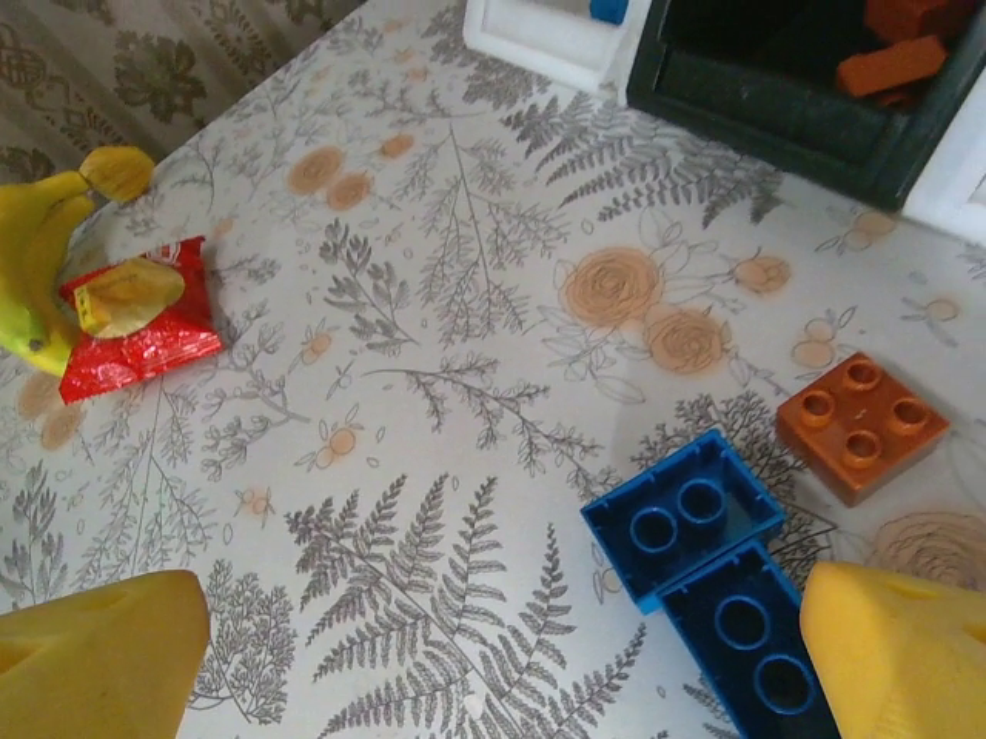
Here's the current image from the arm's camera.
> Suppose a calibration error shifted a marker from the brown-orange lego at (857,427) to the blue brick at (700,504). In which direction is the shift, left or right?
left
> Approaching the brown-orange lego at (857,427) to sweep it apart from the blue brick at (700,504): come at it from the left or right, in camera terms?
left
